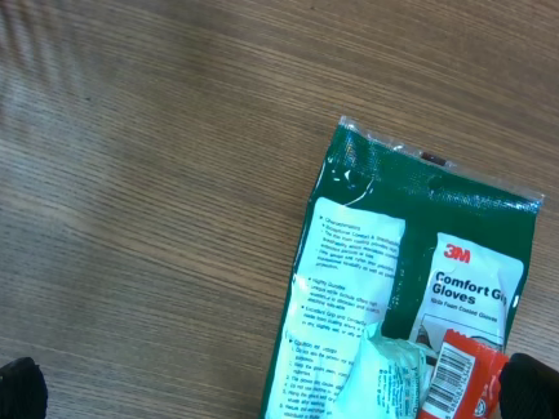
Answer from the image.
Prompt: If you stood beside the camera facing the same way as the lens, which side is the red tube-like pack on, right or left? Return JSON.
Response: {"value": "right"}

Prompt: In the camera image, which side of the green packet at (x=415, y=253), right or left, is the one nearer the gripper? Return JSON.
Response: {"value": "left"}

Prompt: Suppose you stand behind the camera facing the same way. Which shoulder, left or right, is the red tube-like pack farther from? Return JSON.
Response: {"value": "left"}

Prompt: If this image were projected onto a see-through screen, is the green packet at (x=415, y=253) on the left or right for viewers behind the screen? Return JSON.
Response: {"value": "left"}

